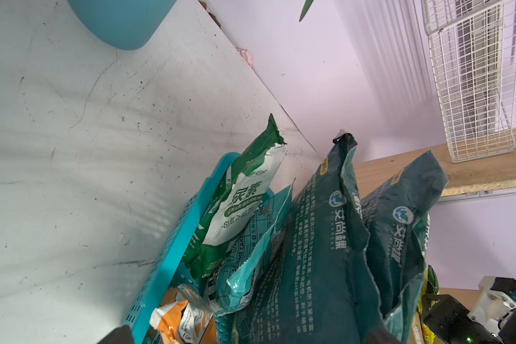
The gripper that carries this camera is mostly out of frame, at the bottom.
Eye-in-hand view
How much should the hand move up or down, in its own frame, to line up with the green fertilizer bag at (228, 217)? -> Move the gripper 1.6 inches down.
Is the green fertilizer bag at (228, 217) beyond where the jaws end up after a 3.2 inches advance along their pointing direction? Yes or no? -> Yes.
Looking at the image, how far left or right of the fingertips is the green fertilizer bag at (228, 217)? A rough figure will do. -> Left by 1 inch.
